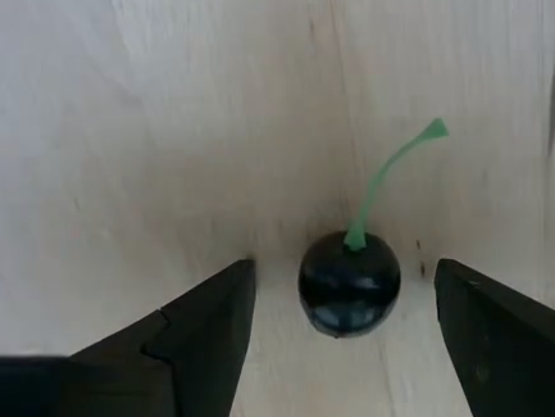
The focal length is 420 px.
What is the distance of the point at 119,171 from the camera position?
10.1cm

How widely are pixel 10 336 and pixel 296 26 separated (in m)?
0.11

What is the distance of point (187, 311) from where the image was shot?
76 millimetres

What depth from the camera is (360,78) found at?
9.4 cm

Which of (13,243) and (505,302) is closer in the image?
(505,302)

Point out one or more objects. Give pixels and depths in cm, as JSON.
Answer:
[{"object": "dark berry", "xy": [347, 284], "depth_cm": 8.9}]

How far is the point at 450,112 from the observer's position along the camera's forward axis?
9.5cm

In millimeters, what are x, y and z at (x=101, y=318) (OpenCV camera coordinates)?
(-46, 29, 113)

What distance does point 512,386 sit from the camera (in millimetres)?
69

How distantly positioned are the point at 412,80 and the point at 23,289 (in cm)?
10.9

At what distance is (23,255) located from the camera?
107 millimetres

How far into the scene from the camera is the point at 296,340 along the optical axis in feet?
0.38

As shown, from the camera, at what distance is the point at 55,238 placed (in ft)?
0.35

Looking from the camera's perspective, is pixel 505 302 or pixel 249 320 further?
pixel 249 320

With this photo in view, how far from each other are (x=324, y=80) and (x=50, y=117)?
0.06 m

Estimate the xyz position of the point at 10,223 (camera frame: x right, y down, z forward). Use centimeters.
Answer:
(-6.4, 0.4, 10.5)

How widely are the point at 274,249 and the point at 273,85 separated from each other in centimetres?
4.0

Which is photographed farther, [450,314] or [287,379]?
[287,379]
